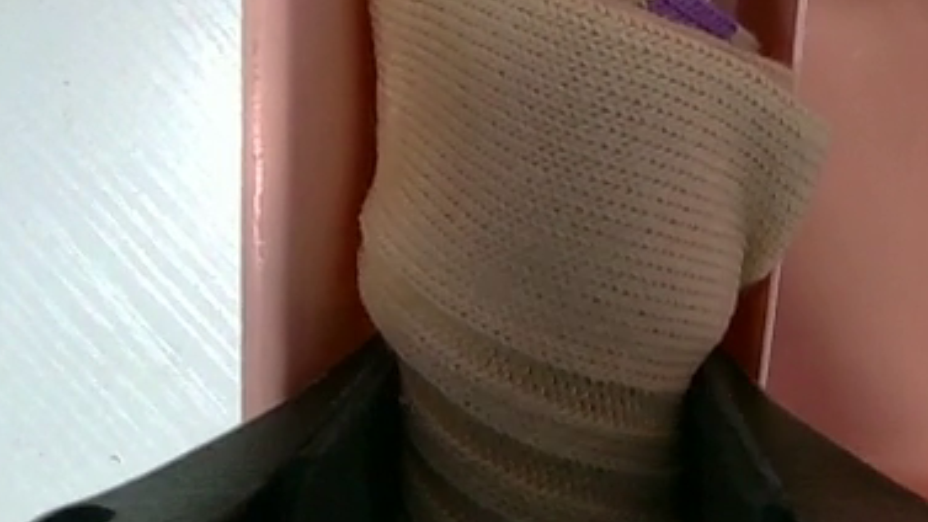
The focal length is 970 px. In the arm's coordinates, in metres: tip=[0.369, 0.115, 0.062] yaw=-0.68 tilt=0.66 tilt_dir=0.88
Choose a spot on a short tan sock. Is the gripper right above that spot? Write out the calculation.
Short tan sock: pixel (594, 171)
Spot straight below the gripper: (548, 347)
Gap right in the picture: about 0.006 m
Gap up in the picture: about 0.033 m
Picture right, in the arm's axes = (cos(yaw), sin(yaw)) = (cos(-0.68), sin(-0.68)) = (0.778, -0.629)
Picture up, in the arm's axes = (-sin(yaw), cos(yaw)) = (0.629, 0.778)
Move = gap right * picture right + gap up * picture up = 0.006 * (0.778, -0.629) + 0.033 * (0.629, 0.778) = (0.025, 0.022) m
Goal = tip + move = (0.369, 0.115) + (0.025, 0.022) = (0.394, 0.137) m
Distance to move = sqrt(0.025^2 + 0.022^2) = 0.033 m
Lined up (within 0.02 m)? 0.033 >= 0.02, so no
